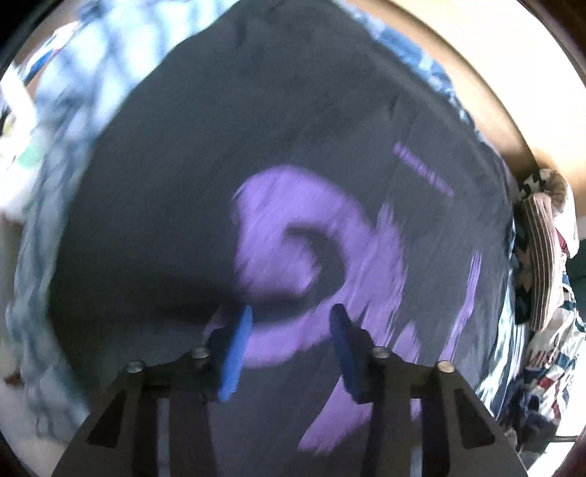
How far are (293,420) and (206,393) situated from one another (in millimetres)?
85

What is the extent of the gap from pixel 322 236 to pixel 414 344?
0.12 m

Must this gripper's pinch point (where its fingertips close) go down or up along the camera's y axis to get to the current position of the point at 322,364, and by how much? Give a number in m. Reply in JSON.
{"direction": "down", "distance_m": 0.037}

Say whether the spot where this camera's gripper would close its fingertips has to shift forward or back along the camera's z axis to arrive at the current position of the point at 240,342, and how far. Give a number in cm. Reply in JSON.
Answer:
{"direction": "back", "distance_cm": 3.5}

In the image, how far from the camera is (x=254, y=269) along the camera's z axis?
12.0 centimetres

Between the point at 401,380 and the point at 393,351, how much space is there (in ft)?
0.33

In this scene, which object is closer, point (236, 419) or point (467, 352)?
point (236, 419)

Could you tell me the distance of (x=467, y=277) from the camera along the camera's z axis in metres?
0.19

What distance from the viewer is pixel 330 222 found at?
14.1 centimetres

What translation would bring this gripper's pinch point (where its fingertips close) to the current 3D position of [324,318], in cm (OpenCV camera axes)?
(2.1, 0.7, 0.1)

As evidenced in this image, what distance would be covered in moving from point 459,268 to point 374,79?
222 mm

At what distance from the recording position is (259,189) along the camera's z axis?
12.7cm

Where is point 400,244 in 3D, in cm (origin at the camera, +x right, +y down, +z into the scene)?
(8.7, -0.3, 16.1)

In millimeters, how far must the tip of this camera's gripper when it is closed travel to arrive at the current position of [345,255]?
49

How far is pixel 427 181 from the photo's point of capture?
0.19 metres

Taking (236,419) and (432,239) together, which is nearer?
(236,419)

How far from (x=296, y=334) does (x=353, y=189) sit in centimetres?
10.4

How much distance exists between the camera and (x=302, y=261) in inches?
5.16

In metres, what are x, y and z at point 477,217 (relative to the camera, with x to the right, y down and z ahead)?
(0.240, -0.040, 0.212)

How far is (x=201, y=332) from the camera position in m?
0.11

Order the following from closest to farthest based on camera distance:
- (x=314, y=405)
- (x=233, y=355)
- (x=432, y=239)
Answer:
(x=233, y=355)
(x=314, y=405)
(x=432, y=239)

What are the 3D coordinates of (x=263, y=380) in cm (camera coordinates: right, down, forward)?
(-1.5, 7.5, 11.3)

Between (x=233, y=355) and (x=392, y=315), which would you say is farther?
(x=392, y=315)

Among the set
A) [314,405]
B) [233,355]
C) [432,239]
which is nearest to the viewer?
[233,355]

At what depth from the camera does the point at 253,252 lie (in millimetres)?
121

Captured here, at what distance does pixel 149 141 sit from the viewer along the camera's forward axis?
0.380ft

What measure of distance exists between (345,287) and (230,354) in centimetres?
8.5
